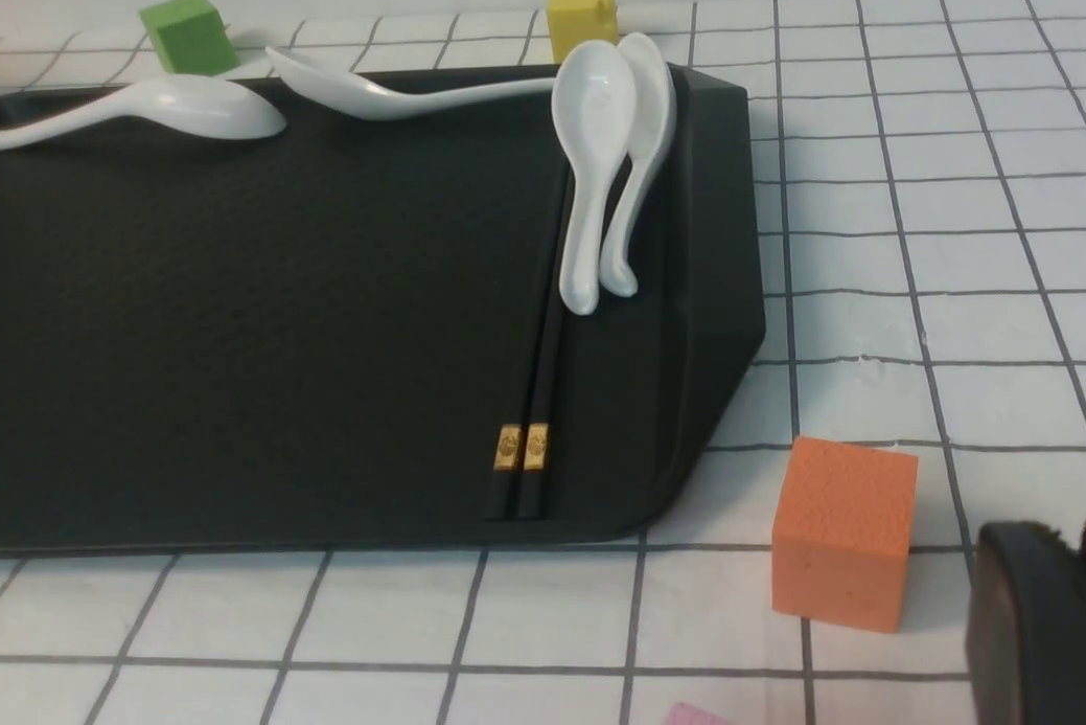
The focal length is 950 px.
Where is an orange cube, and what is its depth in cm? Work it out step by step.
Position in the image: (844, 531)
Edges: (829, 623), (855, 444)
Size in the image = √((855 - 829)² + (623 - 444)²) = 181 px
Physical size ≈ 5.0 cm
Distance = focal length · physical size / size in the image = 950 · 5.0 / 181 = 26.2 cm
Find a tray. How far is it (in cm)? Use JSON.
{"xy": [253, 318], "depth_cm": 37.9}
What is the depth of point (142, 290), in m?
0.40
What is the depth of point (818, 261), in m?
0.38
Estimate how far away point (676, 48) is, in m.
0.54
